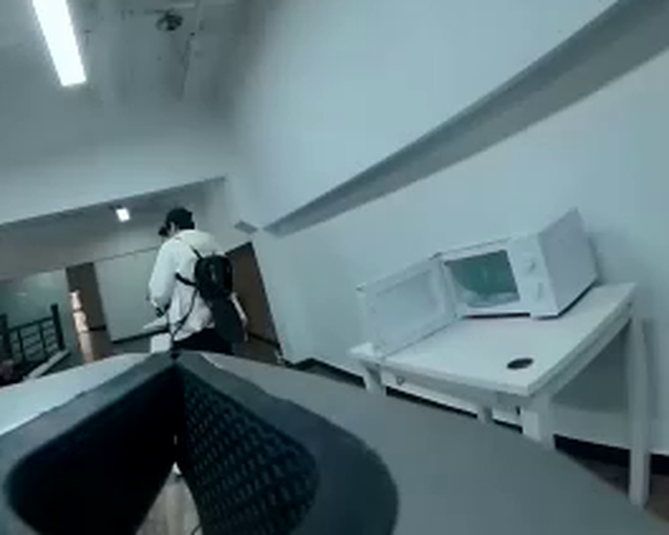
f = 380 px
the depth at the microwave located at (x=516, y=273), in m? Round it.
Maybe 1.27 m.
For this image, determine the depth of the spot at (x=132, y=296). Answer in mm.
I'd say 4222 mm.
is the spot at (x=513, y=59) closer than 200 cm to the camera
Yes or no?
Yes
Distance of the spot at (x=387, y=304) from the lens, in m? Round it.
Maybe 1.43 m.
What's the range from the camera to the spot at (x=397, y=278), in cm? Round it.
Maybe 146 cm.
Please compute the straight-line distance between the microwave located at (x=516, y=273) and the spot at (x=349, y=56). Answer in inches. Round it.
I'd say 53 in.
